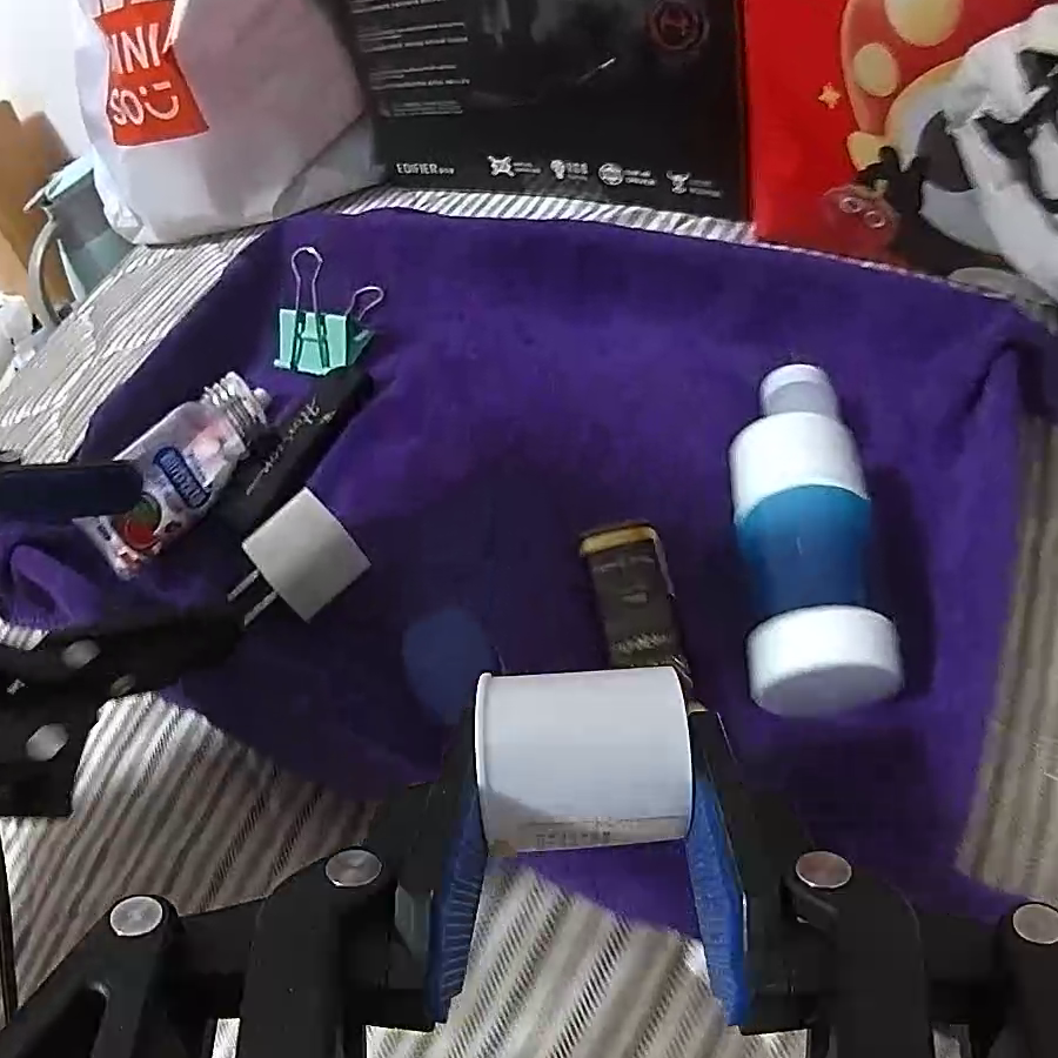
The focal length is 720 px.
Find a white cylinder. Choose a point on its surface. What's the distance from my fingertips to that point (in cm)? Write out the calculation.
Where the fingertips would meet: pixel (594, 746), depth: about 12.9 cm
White cylinder: pixel (583, 757), depth: about 10.2 cm
Forward = object depth - fingertip depth = 10.2 - 12.9 = -2.7 cm
Right of the fingertips: about -0.2 cm
Down from the fingertips: about -0.6 cm
Straight-line distance = sqrt(forward^2 + right^2 + down^2) = sqrt((-2.7)^2 + (-0.2)^2 + (-0.6)^2) = 2.8 cm
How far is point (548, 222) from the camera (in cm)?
26.4
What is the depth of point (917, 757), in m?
0.154
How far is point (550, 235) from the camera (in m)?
0.264
